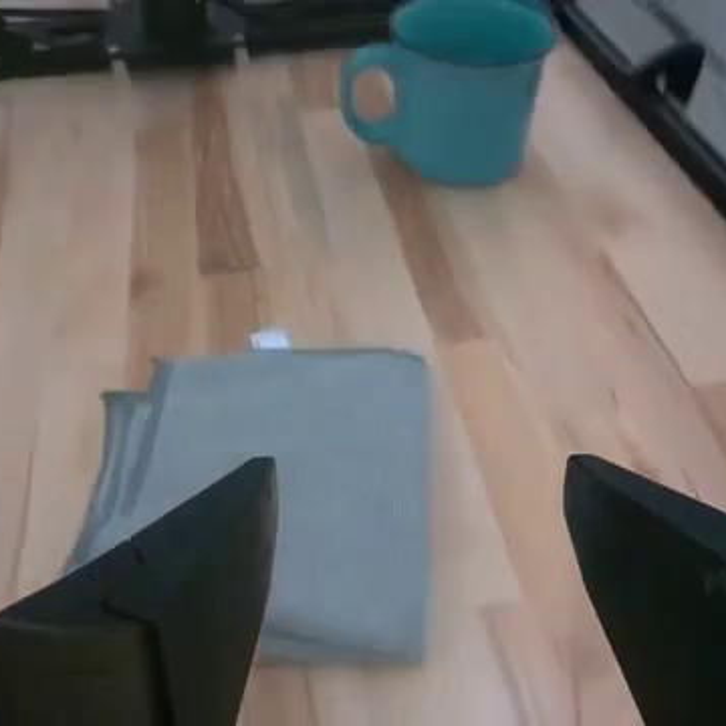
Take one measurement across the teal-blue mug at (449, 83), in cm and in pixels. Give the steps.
Actual span ≈ 12.9 cm
Edge pixels: (351, 56), (534, 107)
Apparent span = √((534 - 351)² + (107 - 56)²) = 190 px
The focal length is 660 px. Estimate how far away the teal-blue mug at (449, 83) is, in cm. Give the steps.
Depth = focal length × actual span / apparent span = 660 × 12.9 / 190 = 44.8 cm
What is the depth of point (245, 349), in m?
0.379
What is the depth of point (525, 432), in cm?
34.3
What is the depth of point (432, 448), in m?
0.337
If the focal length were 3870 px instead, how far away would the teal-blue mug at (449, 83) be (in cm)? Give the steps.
Depth = focal length × actual span / apparent span = 3870 × 12.9 / 190 = 262.8 cm
